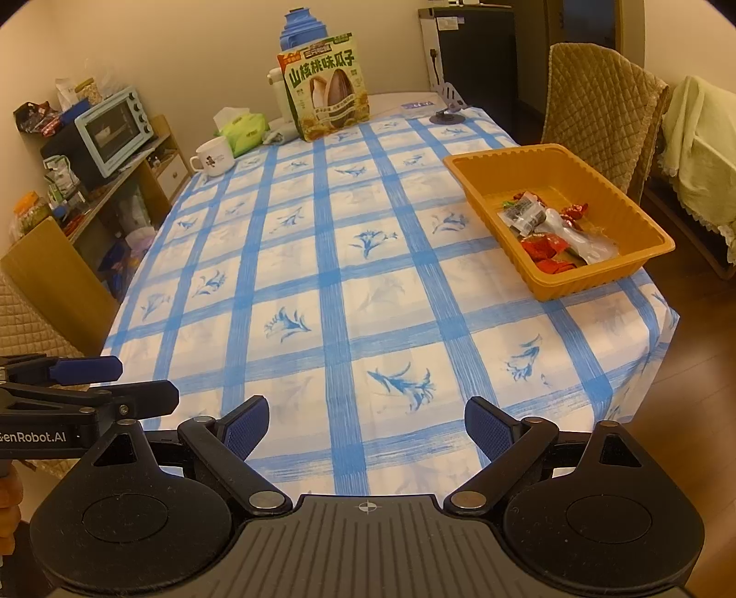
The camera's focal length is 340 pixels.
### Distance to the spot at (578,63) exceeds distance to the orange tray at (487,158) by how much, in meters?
About 0.201 m.

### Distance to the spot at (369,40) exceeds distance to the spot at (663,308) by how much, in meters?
About 0.791 m.

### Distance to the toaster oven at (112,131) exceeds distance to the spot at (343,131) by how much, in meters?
About 0.218 m.

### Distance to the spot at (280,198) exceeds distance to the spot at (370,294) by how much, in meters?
About 0.199 m.

